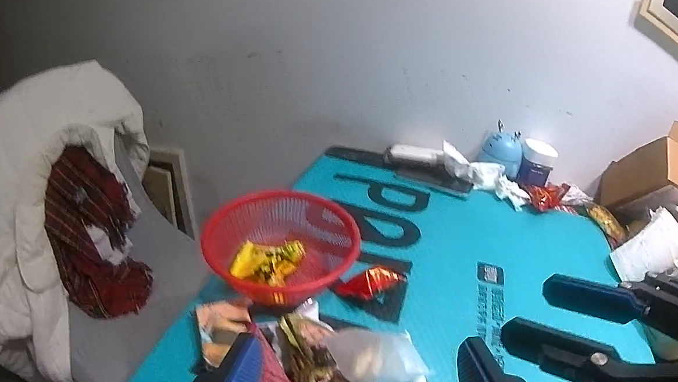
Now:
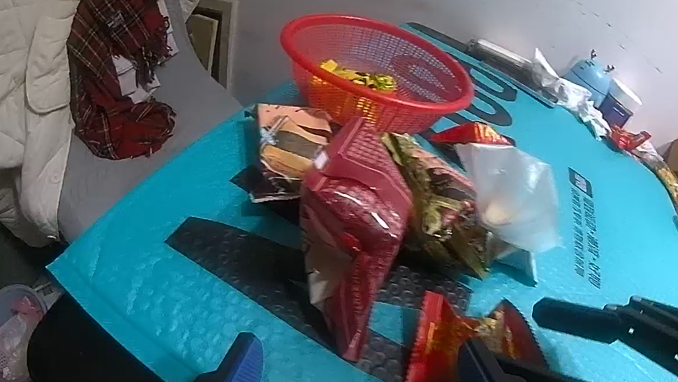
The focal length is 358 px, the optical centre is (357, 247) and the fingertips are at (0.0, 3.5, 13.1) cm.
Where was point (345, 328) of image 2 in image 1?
out of view
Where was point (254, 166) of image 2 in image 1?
[200, 360]
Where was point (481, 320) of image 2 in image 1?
out of view
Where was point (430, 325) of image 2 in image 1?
out of view
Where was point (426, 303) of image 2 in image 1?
out of view
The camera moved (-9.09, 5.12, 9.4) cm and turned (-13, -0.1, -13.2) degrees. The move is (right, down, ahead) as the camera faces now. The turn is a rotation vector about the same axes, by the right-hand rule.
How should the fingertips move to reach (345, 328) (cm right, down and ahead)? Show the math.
In image 1: out of view, so can't triangulate
Depth ≈ 16.7 cm
Right of the camera = (x - centre x) * depth / focal length = (345 - 357) * 16.7 / 358 = -0.6 cm
Down from the camera = (y - centre y) * depth / focal length = (328 - 247) * 16.7 / 358 = 3.8 cm
From the fingertips = (right, down, depth) - fingertips = (-0.6, 3.8, 16.7) - (0.0, 3.5, 13.1) = (-0.6, 0.3, 3.6) cm
Is that point where the fingertips would close? no
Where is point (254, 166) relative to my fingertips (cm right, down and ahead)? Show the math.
In image 1: (200, 360)
Lens distortion: too large to triangulate
Depth ≈ 23.1 cm
Right of the camera ≈ -7.0 cm
Down from the camera ≈ -5.5 cm
From the fingertips = (right, down, depth) - fingertips = (-7.0, -5.5, 23.1) - (0.0, 3.5, 13.1) = (-7.0, -9.0, 10.0) cm
Is that point where the fingertips would close? no
